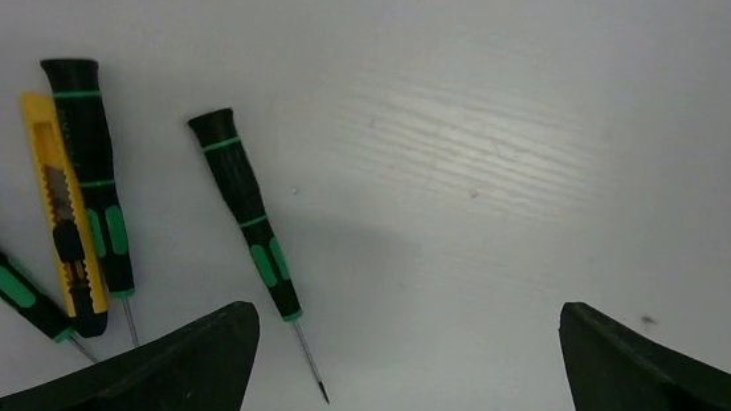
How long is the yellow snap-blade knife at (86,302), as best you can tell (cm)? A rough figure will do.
about 10 cm
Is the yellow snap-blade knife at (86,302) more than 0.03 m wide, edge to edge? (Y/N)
N
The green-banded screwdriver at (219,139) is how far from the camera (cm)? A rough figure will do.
about 21 cm
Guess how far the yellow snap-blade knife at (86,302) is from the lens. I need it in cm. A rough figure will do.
about 21 cm
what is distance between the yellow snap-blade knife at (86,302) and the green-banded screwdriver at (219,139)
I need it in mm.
about 89 mm
